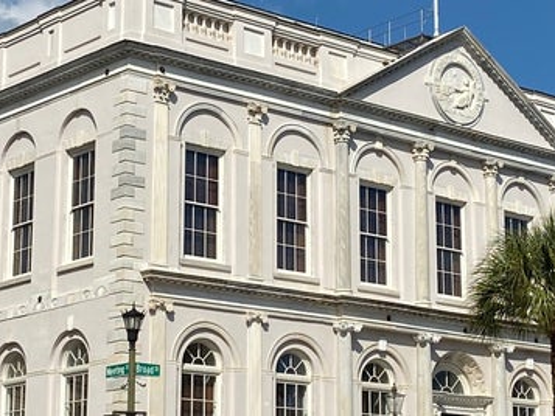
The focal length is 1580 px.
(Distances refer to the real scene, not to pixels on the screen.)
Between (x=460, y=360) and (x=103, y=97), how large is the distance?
36.3 feet

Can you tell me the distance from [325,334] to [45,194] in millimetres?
6883

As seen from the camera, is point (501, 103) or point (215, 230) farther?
point (501, 103)

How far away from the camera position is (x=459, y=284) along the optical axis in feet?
126

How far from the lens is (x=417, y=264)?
3728cm

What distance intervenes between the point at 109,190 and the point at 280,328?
4.88 metres

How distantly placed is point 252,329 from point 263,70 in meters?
5.94

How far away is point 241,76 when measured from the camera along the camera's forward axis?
1359 inches

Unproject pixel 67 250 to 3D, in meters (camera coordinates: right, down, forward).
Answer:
(-4.47, 0.91, 33.68)

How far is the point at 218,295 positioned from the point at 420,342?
593 cm

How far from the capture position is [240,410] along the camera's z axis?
33.1m

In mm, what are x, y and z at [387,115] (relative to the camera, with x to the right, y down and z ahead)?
(2612, -2189, 37286)

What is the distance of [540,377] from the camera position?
39.6m

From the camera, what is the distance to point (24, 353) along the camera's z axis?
34.2 metres

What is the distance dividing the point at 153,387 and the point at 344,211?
691 cm

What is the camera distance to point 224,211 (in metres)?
33.9

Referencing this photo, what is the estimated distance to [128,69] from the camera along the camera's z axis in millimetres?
32754

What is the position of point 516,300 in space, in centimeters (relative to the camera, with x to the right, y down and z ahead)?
(471, 182, 3098)

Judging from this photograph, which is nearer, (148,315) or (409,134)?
(148,315)

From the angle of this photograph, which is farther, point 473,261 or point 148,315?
point 473,261

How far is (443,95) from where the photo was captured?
3880 centimetres
